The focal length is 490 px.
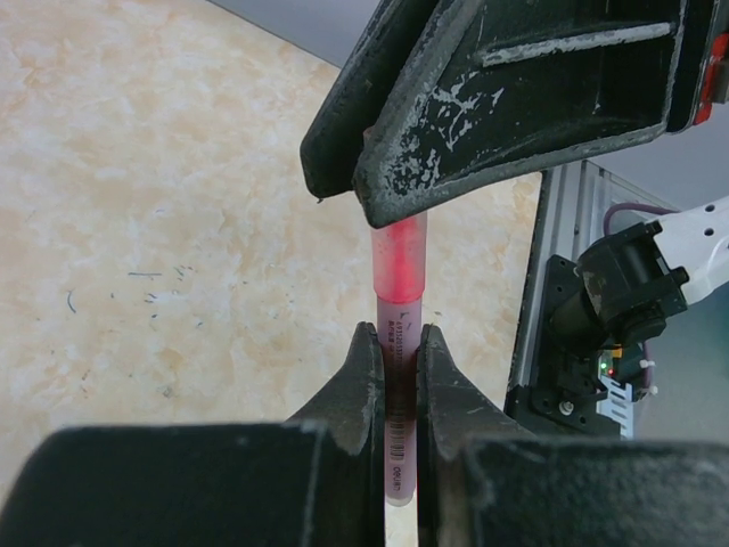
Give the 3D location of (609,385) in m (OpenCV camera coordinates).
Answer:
(0.253, 0.116, 0.487)

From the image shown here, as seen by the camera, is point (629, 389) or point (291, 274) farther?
point (629, 389)

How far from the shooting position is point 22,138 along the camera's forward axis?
1.478 ft

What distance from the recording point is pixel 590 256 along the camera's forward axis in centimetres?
41.2

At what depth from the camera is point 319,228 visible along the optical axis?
1.613 ft

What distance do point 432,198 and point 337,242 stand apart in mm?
397

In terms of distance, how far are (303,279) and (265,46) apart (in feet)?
1.09

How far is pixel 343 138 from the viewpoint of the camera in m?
0.10

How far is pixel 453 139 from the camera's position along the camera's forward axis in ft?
0.30

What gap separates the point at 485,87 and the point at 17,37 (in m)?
0.58

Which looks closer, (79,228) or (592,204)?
(79,228)

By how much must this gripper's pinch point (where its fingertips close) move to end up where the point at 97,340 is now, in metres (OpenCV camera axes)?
(-0.209, 0.030, 0.230)

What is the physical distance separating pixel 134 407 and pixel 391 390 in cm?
32.3

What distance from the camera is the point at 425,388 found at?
96 mm

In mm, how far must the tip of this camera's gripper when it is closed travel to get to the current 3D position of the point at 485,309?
367

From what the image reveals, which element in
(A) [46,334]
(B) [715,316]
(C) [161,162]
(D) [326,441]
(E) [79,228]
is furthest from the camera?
(B) [715,316]

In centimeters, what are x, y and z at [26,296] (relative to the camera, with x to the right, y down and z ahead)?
(-24.8, 1.7, 38.1)

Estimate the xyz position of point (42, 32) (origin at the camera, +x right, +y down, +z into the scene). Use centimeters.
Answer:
(-32.4, -24.4, 52.1)

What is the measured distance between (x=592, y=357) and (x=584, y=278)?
0.10 metres

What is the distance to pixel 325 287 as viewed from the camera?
0.46 m

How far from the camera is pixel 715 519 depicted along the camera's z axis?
2.9cm

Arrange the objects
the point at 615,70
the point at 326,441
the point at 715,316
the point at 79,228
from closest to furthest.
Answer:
the point at 326,441 < the point at 615,70 < the point at 79,228 < the point at 715,316

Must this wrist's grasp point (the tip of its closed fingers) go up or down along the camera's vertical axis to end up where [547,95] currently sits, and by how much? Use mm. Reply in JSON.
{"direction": "up", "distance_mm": 58}

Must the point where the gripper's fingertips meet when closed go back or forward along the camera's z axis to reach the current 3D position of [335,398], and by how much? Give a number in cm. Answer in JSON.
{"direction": "back", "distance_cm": 5.8}

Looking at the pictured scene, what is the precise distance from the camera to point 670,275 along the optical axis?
1.205ft

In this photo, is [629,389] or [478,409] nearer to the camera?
[478,409]

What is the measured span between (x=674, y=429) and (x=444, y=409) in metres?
0.52
